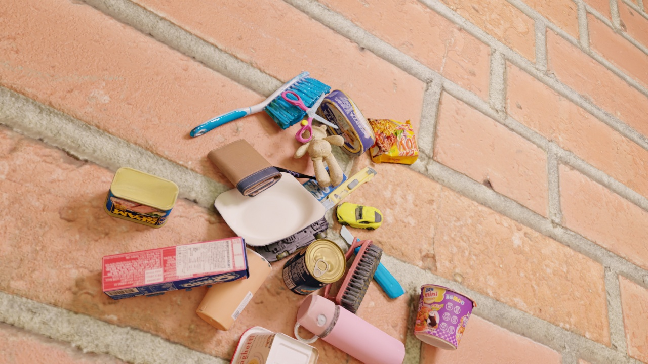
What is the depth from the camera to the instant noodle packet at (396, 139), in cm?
107.2
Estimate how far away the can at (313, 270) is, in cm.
81.3
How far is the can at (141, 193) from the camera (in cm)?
73.6
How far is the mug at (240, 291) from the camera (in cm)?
75.5
